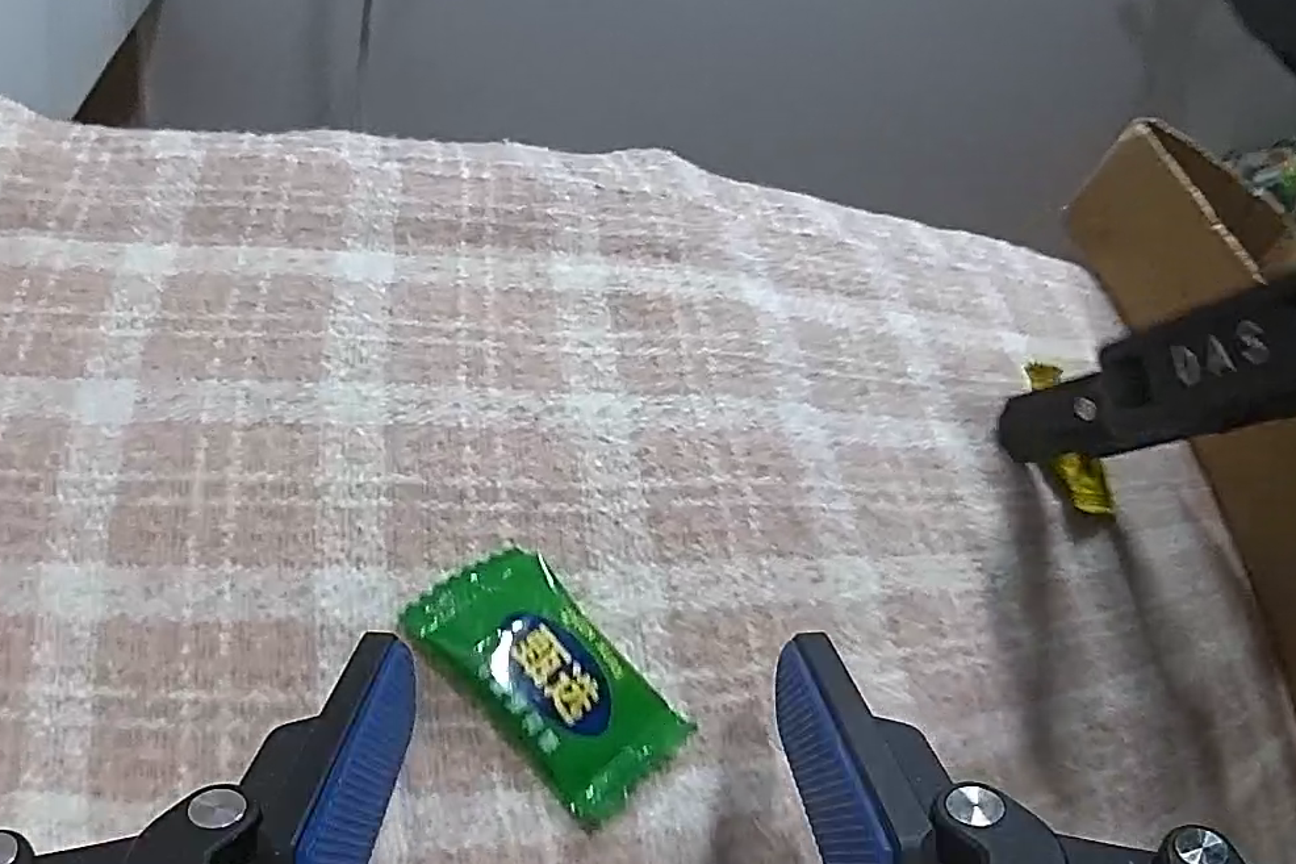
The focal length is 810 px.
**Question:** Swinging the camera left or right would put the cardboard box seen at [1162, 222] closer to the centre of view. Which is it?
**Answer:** right

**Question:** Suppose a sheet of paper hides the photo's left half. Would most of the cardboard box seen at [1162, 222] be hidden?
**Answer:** no

